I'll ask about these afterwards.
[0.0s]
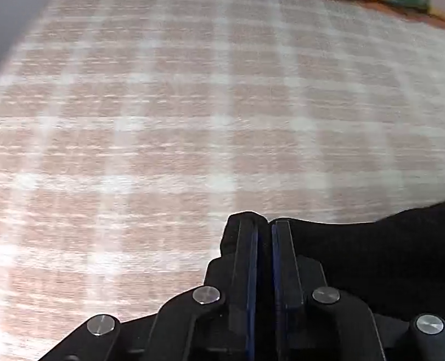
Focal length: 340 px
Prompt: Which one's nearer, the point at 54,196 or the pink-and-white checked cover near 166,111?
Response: Depth-wise, of the point at 54,196 and the pink-and-white checked cover near 166,111, the nearer is the point at 54,196.

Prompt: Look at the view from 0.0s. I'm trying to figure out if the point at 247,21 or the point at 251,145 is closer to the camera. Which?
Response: From the camera's viewpoint, the closer of the point at 247,21 and the point at 251,145 is the point at 251,145.

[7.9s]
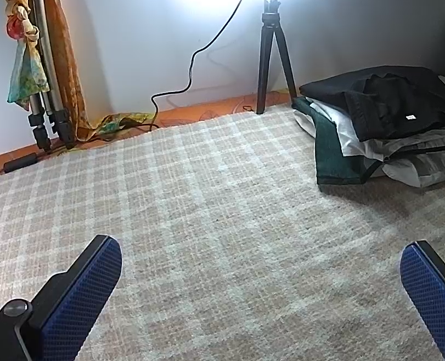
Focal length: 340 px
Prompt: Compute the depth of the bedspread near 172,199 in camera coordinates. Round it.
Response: In this image, the depth of the bedspread near 172,199 is roughly 44 cm.

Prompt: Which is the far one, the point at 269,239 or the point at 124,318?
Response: Ranking the point at 269,239 and the point at 124,318 by depth, the farther comes out as the point at 269,239.

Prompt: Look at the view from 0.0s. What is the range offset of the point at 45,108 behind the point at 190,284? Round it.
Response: The depth of the point at 45,108 exceeds that of the point at 190,284 by 5 cm.

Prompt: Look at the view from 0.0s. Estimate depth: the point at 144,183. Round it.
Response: The camera sees the point at 144,183 at a depth of 16 cm.

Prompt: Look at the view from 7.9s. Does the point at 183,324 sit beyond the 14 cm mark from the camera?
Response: Yes.

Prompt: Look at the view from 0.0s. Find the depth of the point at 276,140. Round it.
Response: The depth at the point at 276,140 is 18 cm.

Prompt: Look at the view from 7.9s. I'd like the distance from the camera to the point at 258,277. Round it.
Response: The point at 258,277 is at a depth of 33 cm.

